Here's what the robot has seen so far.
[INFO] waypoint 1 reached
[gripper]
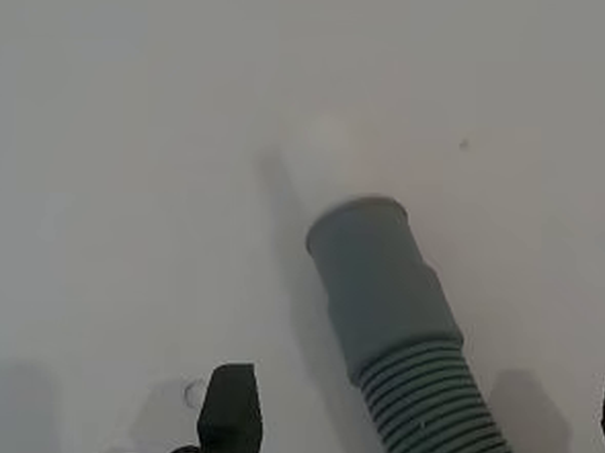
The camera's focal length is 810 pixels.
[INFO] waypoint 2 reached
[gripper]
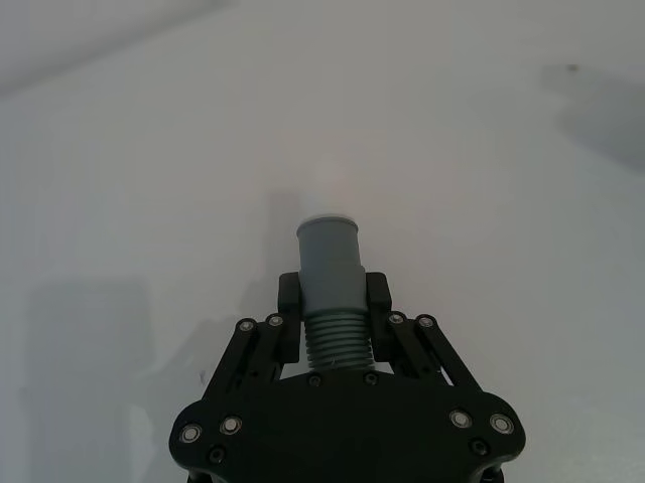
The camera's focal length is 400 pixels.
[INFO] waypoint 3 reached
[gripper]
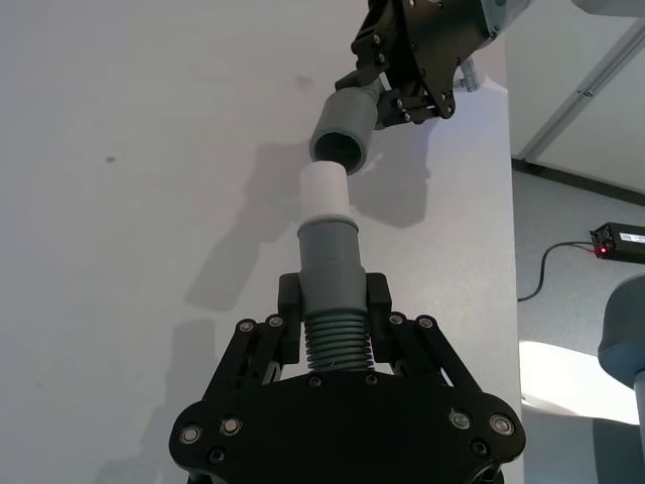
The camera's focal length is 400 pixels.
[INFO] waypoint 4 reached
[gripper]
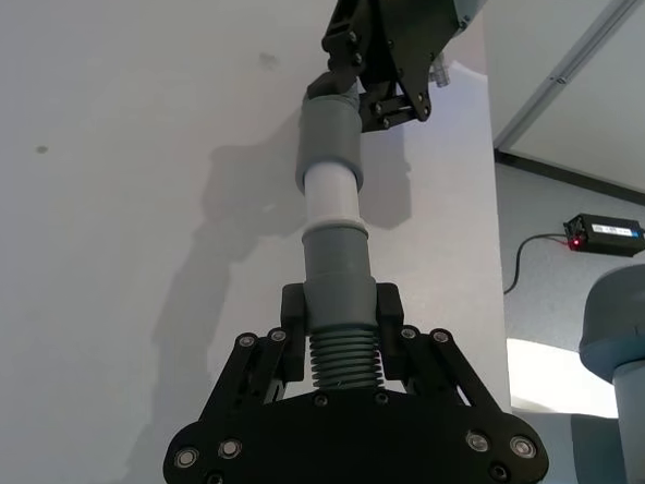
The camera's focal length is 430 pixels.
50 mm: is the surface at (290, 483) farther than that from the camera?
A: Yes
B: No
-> A
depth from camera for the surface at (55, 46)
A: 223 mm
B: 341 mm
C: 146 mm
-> B
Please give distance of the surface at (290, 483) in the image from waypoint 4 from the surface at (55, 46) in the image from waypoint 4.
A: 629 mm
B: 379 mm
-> B
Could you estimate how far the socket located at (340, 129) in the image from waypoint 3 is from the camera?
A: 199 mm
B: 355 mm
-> A
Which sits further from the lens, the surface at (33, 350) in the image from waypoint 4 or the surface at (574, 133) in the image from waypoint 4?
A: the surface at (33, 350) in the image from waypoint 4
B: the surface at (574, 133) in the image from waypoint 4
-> B
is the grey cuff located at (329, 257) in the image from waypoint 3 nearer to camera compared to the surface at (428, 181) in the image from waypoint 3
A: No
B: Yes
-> B
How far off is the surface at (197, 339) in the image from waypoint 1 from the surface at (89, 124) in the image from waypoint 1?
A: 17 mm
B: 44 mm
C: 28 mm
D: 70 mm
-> D
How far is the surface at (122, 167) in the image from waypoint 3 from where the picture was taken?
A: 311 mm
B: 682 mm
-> A
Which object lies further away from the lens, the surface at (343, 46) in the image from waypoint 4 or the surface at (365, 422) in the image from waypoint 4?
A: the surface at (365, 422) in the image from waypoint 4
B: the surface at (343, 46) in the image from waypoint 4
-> B
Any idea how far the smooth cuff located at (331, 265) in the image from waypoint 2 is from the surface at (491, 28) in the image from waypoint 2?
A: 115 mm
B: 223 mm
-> B
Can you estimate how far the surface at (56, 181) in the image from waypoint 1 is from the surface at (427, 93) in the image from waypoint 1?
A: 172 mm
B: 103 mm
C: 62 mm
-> B
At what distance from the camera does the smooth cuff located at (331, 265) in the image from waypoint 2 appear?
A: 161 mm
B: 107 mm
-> A
